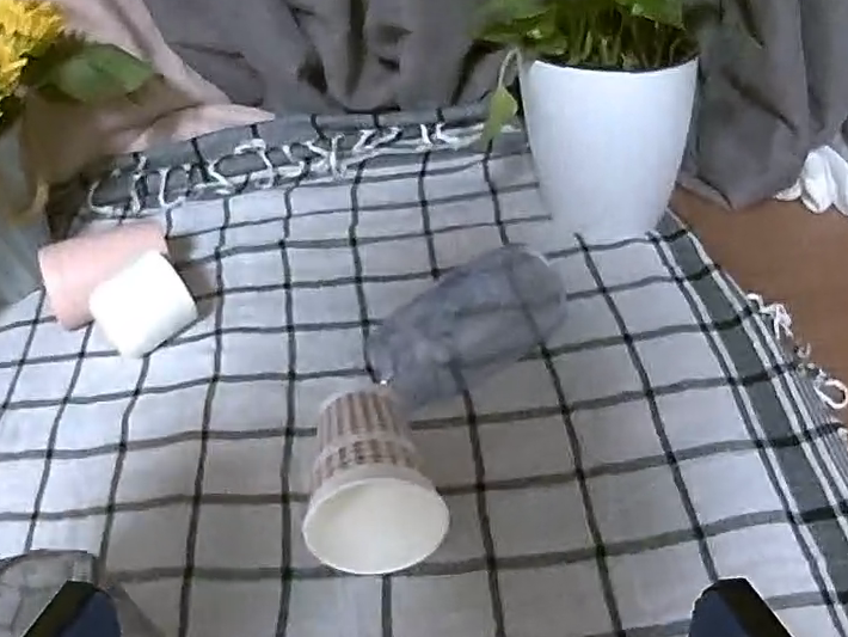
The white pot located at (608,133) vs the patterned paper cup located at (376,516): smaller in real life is the patterned paper cup.
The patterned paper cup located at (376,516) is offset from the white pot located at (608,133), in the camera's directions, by 16.1 cm left, 24.7 cm down and 13.2 cm back.
